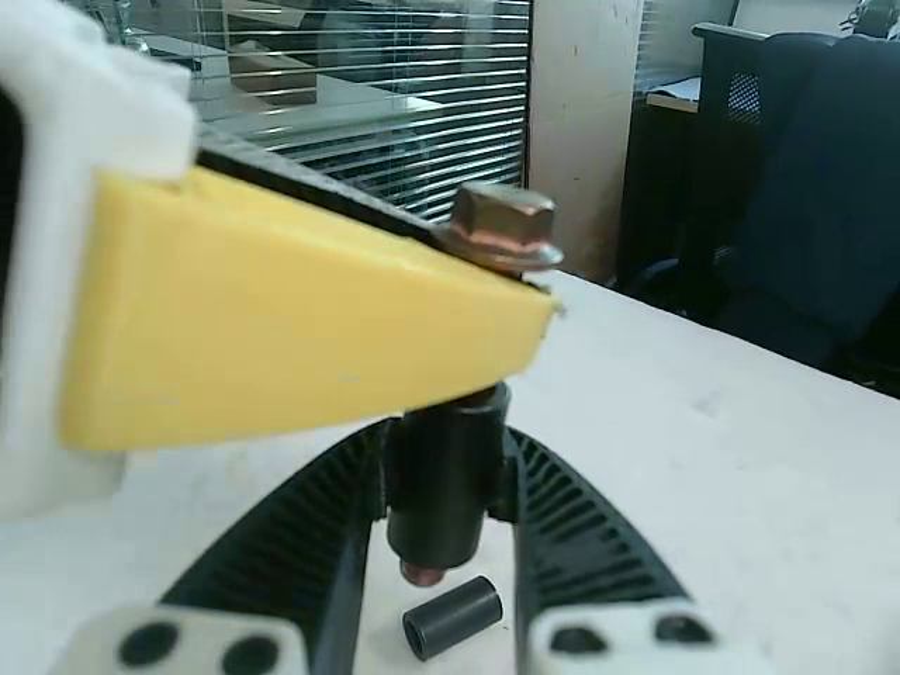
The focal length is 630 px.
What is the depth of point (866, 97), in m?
0.48
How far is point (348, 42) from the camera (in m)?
1.17
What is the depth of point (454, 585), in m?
0.27
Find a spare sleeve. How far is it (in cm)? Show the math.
Position in the image: (453, 616)
Edge pixels: (407, 640), (499, 594)
Size in the image = √((499 - 407)² + (640 - 594)²) = 103 px
Real size ≈ 3.8 cm
Distance from the camera = focal length × real size / size in the image = 630 × 3.8 / 103 = 23.2 cm
